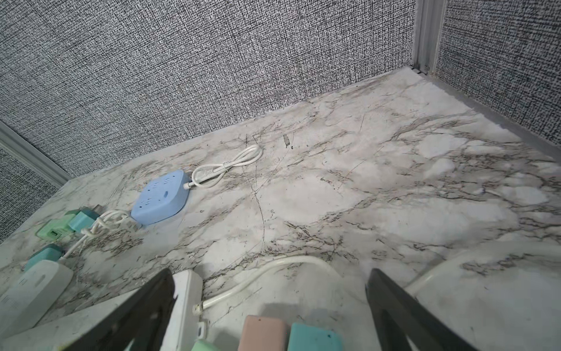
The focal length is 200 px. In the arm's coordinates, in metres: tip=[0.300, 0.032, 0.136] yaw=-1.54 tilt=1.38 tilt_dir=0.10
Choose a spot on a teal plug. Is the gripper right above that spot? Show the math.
Teal plug: at (316, 337)
Spot straight below the gripper: (318, 343)
Error right in the picture ≈ -0.002 m
Error up in the picture ≈ 0.003 m
Picture right, in the arm's axes = (cos(yaw), sin(yaw)) = (cos(-1.54), sin(-1.54)) = (0.031, -1.000)
Picture up, in the arm's axes = (-sin(yaw), cos(yaw)) = (1.000, 0.031)
Move = error right × picture right + error up × picture up = -0.002 × (0.031, -1.000) + 0.003 × (1.000, 0.031) = (0.003, 0.002) m
Goal = tip + move = (0.300, 0.032) + (0.003, 0.002) = (0.303, 0.034) m
Distance to move = √(0.003² + 0.002²) = 0.004 m
Lined up (within 0.02 m)? 0.004 < 0.02, so yes
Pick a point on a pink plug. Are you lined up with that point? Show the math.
Pink plug: at (264, 333)
Spot straight below the gripper: (318, 343)
Error right in the picture ≈ -0.047 m
Error up in the picture ≈ 0.009 m
Picture right, in the arm's axes = (cos(yaw), sin(yaw)) = (cos(-1.54), sin(-1.54)) = (0.031, -1.000)
Picture up, in the arm's axes = (-sin(yaw), cos(yaw)) = (1.000, 0.031)
Move = error right × picture right + error up × picture up = -0.047 × (0.031, -1.000) + 0.009 × (1.000, 0.031) = (0.008, 0.047) m
Goal = tip + move = (0.300, 0.032) + (0.008, 0.047) = (0.308, 0.079) m
Distance to move = √(0.008² + 0.047²) = 0.048 m
Lined up (within 0.02 m)? 0.048 ≥ 0.02, so no
